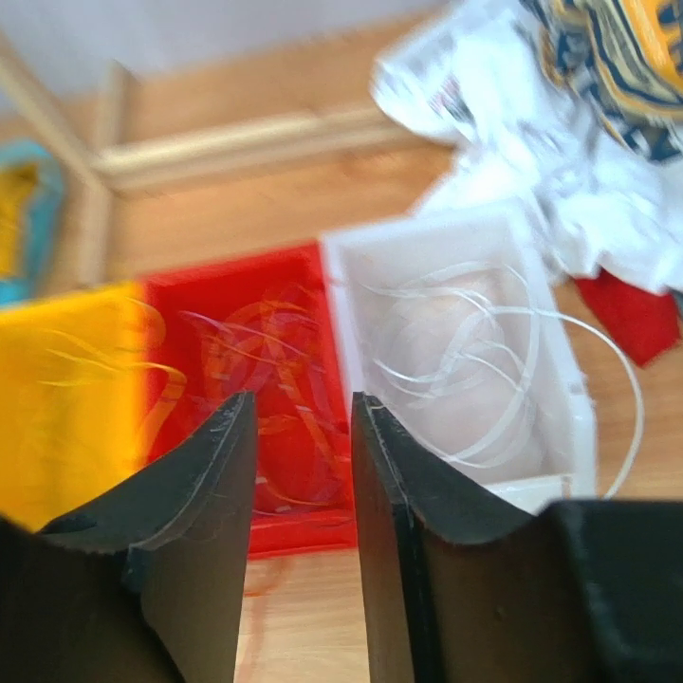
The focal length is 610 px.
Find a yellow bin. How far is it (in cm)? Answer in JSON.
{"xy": [51, 447], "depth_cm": 43.1}
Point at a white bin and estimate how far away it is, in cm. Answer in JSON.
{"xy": [397, 328], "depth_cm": 42.6}
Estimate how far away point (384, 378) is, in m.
0.413
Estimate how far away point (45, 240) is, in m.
0.512
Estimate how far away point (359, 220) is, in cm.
47.3
